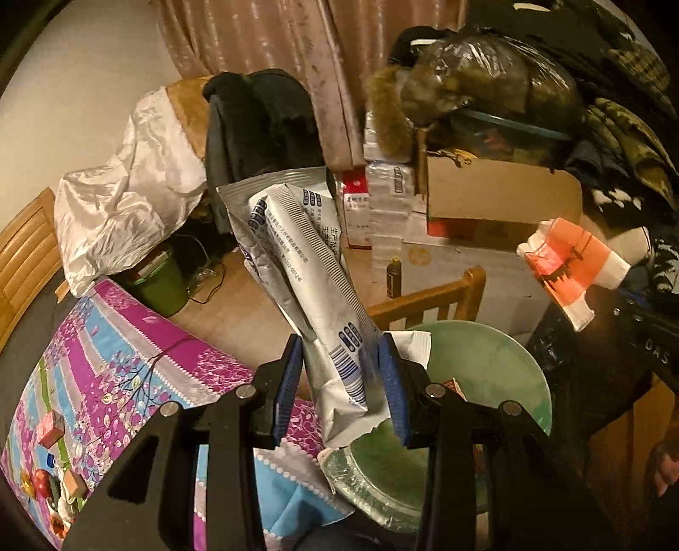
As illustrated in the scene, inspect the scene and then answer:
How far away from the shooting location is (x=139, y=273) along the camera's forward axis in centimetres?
97.8

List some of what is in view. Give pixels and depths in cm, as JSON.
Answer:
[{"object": "silver foil wrapper", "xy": [306, 271], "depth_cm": 10.8}, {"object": "green-lined trash bin", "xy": [501, 369], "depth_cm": 30.3}]

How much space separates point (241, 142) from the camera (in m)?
0.899

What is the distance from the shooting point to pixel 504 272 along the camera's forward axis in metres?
0.611

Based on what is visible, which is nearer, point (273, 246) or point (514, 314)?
point (273, 246)

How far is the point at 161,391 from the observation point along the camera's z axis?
31.3 centimetres

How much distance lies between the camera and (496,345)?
0.997ft

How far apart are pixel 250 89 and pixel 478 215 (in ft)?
3.207

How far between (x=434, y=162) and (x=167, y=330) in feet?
2.159

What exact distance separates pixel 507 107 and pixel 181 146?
1.406 meters

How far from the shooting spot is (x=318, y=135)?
1.031 metres

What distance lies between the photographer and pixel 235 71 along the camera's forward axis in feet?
3.618

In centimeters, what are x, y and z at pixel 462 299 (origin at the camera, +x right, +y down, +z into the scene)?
(20.6, 3.1, 41.1)

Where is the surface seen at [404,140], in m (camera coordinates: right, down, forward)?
(0.201, -0.453, 0.735)

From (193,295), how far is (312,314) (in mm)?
1461

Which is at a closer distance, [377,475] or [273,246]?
[273,246]

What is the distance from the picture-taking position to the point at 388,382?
9.4 centimetres

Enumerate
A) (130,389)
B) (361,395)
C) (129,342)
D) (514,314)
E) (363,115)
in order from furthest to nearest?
(363,115), (514,314), (129,342), (130,389), (361,395)
